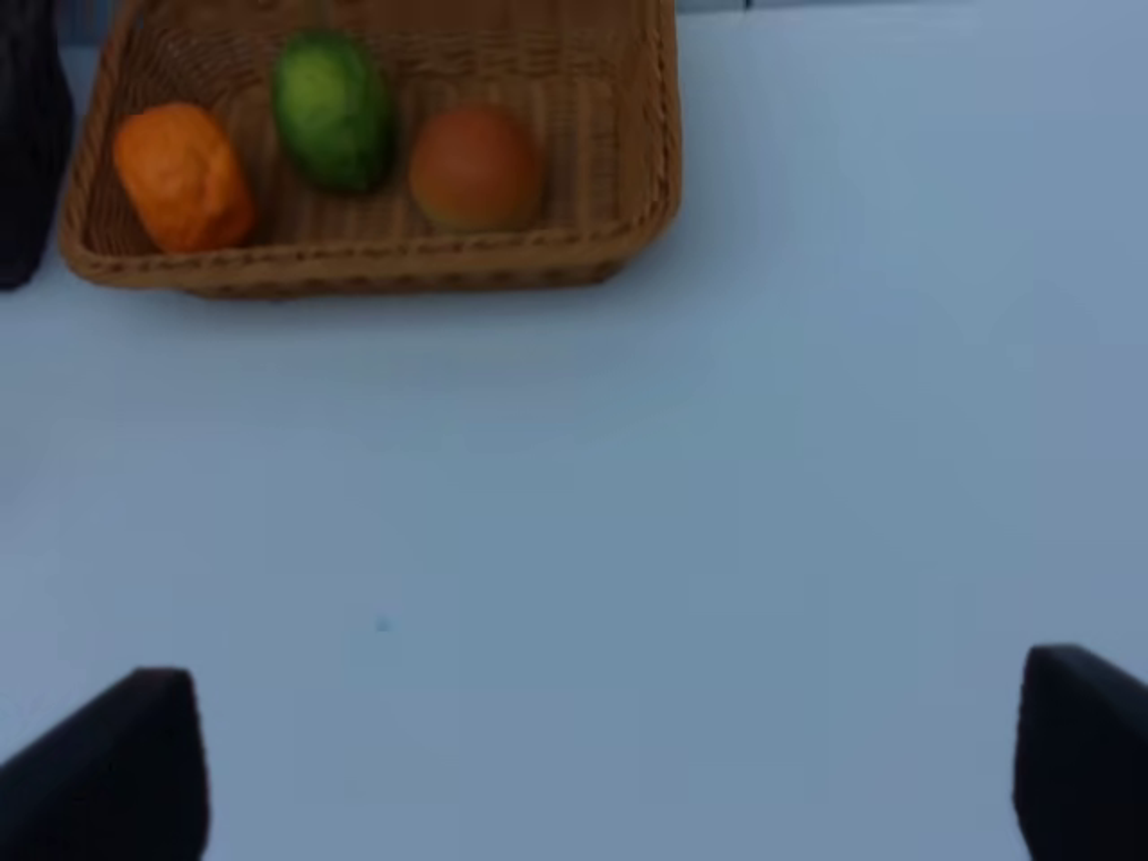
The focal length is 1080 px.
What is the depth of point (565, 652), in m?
0.466
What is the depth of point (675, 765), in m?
0.441
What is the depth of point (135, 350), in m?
0.561
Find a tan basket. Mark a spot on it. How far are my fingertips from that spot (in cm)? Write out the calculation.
Where the fingertips would meet: pixel (614, 716), depth ≈ 12.0 cm
Tan basket: pixel (357, 269), depth ≈ 49.3 cm
Ahead = object depth - fingertip depth = 49.3 - 12.0 = 37.3 cm
Right of the fingertips ≈ -10.2 cm
Down from the fingertips ≈ -10.8 cm
Straight-line distance = sqrt(ahead^2 + right^2 + down^2) = sqrt(37.3^2 + (-10.2)^2 + (-10.8)^2) = 40.1 cm
